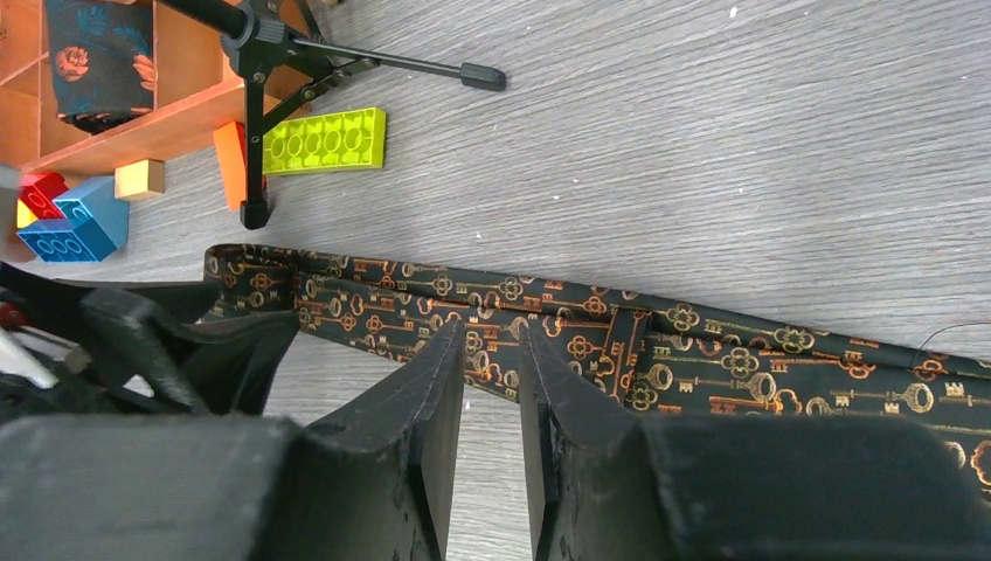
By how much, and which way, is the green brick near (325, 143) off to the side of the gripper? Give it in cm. 9.9 cm left
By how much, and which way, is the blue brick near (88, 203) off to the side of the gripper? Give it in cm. 32.0 cm left
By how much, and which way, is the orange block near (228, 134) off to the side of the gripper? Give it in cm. 17.5 cm left
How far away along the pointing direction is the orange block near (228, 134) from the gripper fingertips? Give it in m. around 0.201 m
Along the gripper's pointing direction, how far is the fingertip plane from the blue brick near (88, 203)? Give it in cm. around 21.4 cm
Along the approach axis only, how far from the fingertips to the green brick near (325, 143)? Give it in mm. around 167 mm
